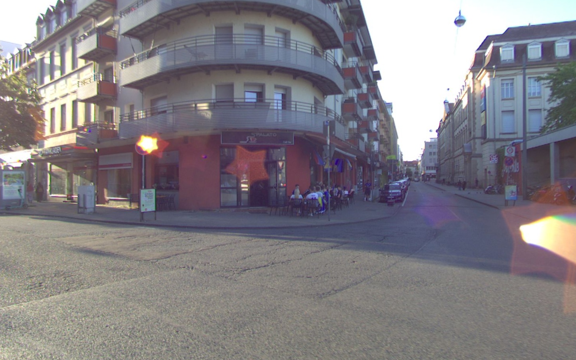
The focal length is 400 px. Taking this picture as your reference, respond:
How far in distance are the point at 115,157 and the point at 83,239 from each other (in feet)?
49.6

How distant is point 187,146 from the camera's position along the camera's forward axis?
20.0m

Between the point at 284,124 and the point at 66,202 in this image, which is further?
the point at 66,202

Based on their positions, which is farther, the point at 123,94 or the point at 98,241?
the point at 123,94

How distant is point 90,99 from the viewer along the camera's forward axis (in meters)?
24.7

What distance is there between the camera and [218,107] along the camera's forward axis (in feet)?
58.3

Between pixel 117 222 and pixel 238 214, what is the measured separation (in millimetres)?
5179

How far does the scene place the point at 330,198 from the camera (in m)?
18.2

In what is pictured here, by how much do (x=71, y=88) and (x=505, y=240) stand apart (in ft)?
101

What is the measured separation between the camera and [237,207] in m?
19.4

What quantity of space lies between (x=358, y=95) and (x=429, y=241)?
107ft

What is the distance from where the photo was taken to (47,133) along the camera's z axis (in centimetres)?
3360

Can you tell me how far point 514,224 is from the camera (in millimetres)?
15446

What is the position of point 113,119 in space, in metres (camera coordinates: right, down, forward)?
(-11.79, -4.01, 26.68)

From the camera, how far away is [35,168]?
116ft

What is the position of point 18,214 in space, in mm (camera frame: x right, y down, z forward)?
(-15135, 1856, 22256)

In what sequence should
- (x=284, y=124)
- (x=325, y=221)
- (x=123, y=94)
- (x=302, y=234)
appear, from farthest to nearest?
(x=123, y=94) > (x=284, y=124) > (x=325, y=221) > (x=302, y=234)

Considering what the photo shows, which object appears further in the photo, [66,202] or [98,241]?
[66,202]

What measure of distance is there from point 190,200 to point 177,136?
314cm

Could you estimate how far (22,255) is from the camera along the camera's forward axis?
841 centimetres

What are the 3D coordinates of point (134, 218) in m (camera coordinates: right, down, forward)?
(-6.82, 1.65, 17.61)

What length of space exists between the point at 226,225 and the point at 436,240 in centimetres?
746

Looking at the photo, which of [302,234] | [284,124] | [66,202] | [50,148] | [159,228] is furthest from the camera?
[50,148]
